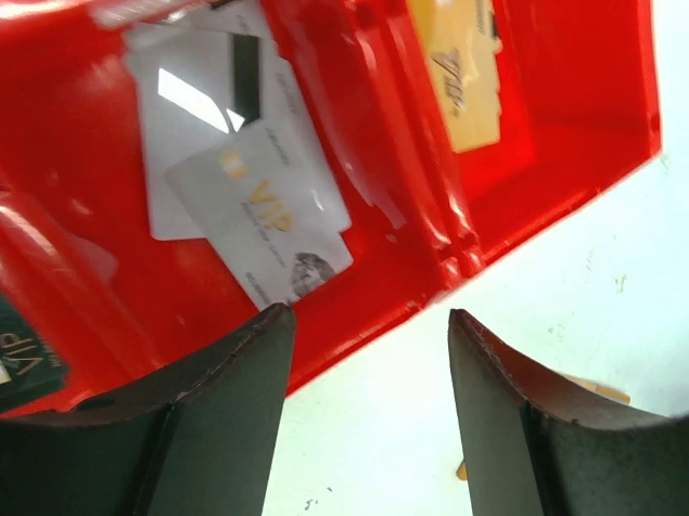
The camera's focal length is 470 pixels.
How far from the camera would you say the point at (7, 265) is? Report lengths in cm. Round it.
approximately 13 cm
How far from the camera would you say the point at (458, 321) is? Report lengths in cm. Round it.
approximately 13 cm
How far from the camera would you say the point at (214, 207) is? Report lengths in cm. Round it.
approximately 22 cm
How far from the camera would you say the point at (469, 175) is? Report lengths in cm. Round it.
approximately 26 cm
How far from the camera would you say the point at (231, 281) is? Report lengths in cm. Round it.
approximately 23 cm
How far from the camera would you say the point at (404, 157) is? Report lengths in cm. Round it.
approximately 16 cm
